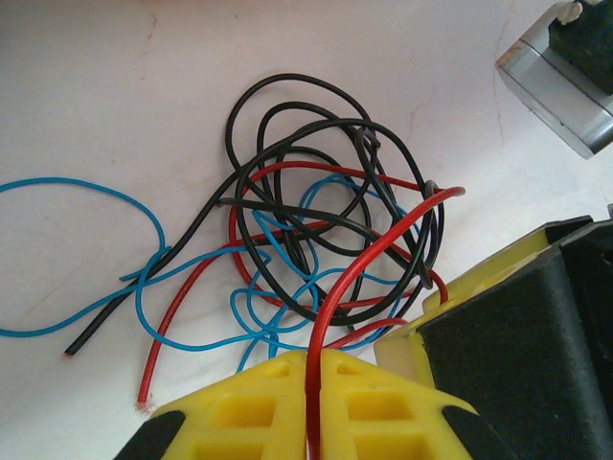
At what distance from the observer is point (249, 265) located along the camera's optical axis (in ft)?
0.57

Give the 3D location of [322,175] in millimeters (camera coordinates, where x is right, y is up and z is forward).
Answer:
(8, 29, 206)

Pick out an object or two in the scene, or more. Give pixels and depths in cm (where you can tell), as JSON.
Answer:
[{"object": "white worktop", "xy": [86, 104], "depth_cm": 15.1}, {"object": "red cable", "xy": [374, 252]}]

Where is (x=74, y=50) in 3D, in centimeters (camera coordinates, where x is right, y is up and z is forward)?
(-9.6, 7.3, 15.3)

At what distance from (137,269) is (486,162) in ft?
0.84

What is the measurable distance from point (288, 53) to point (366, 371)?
185 millimetres

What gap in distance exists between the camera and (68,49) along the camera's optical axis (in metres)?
0.15

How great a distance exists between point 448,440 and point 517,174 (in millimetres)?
307

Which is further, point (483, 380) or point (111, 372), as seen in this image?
point (111, 372)

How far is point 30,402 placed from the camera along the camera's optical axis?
0.12 meters

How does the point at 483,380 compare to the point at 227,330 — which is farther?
the point at 227,330

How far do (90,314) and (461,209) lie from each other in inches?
9.05

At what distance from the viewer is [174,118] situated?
0.17 metres

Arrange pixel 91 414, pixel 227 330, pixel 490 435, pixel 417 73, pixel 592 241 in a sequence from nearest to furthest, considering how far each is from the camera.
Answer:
pixel 490 435 → pixel 592 241 → pixel 91 414 → pixel 227 330 → pixel 417 73

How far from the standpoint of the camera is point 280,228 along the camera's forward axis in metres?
0.18

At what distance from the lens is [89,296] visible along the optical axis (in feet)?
0.46

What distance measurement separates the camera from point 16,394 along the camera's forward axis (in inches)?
4.88

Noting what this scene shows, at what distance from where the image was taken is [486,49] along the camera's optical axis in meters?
0.32
